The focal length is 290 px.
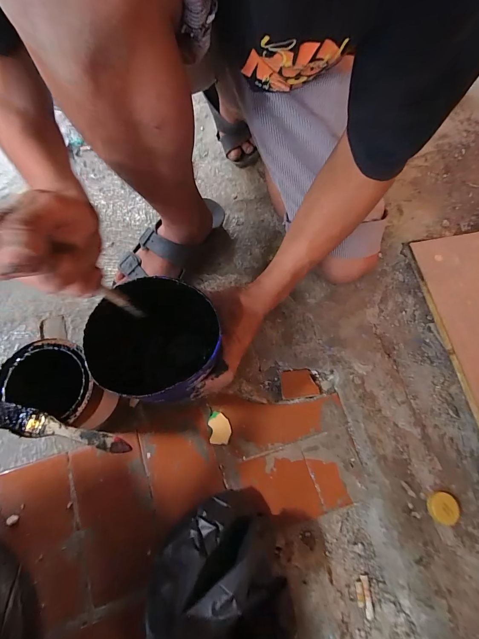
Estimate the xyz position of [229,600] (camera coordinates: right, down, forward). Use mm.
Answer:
(-11, 284, 296)

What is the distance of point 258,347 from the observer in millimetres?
504

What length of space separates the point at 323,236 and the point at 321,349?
212 mm

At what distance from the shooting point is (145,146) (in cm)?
25.5

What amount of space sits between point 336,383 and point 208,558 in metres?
0.298

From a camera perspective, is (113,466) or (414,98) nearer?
(414,98)

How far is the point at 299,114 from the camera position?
368 mm

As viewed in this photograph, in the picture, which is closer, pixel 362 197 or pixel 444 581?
pixel 362 197

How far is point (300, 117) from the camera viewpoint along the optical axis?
1.210 feet

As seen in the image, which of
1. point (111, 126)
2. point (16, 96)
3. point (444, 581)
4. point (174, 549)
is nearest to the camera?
point (111, 126)

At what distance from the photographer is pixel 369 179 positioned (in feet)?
1.019

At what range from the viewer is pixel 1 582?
35.3 cm

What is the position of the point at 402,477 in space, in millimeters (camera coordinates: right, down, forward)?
(241, 234, 433)

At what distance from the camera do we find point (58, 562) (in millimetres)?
393

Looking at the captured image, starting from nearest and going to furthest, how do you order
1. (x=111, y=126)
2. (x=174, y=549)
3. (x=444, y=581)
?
(x=111, y=126) < (x=174, y=549) < (x=444, y=581)

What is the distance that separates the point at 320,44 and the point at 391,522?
55.1 centimetres

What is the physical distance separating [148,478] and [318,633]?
0.298 metres

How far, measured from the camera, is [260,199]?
1.959 feet

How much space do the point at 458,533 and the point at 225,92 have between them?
690 mm

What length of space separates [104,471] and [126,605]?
0.163m

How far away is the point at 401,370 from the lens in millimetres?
497

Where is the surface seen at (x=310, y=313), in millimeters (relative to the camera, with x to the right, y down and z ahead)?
(125, -10, 516)

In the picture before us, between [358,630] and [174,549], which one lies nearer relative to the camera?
[174,549]
